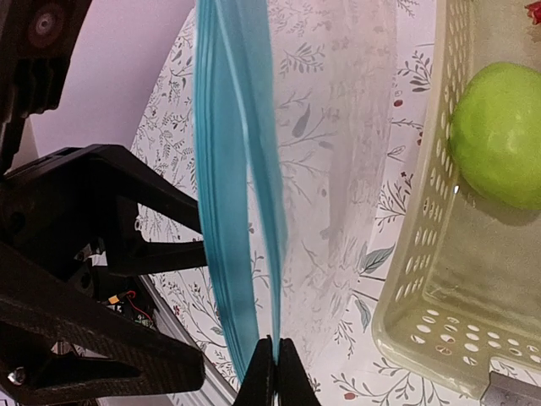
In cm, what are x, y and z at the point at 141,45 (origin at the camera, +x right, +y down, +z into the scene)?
(-26.4, -31.7, 48.5)

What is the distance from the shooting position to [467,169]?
0.13 metres

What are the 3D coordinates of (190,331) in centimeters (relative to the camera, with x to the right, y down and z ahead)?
(-10.4, 16.6, 33.5)

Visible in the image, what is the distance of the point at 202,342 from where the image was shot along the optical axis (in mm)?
318

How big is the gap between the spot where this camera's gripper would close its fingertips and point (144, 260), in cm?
7.7

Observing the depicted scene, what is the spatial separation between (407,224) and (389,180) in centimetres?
9.6

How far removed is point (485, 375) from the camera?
88 millimetres

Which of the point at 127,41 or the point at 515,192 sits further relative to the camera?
the point at 127,41

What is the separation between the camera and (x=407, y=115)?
0.20m

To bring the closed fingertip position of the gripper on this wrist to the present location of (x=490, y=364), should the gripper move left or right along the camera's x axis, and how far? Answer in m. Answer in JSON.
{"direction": "right", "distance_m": 0.106}

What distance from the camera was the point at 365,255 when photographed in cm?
21.3

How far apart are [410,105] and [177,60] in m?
0.42

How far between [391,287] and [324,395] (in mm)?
161

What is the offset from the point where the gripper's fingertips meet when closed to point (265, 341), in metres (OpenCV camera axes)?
(-0.003, -0.007, -0.006)

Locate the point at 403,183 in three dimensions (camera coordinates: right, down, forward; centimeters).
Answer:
(9.8, -1.4, 20.0)

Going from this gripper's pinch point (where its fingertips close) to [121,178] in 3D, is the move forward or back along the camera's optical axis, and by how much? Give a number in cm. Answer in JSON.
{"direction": "forward", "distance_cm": 2.1}

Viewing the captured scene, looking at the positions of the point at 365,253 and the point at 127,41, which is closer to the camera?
the point at 365,253

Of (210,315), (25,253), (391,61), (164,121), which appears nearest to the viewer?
(25,253)

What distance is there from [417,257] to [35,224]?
17.3 centimetres

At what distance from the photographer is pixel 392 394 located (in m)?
0.17

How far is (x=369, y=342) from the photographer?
7.75 inches

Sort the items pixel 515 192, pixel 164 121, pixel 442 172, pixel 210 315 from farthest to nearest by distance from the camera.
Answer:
pixel 164 121
pixel 210 315
pixel 442 172
pixel 515 192

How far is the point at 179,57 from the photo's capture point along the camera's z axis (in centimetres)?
45.9

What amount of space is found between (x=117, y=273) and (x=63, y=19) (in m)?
0.12

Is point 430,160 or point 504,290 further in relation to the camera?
point 504,290

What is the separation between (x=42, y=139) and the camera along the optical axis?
1.422ft

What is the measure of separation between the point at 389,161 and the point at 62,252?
0.22 meters
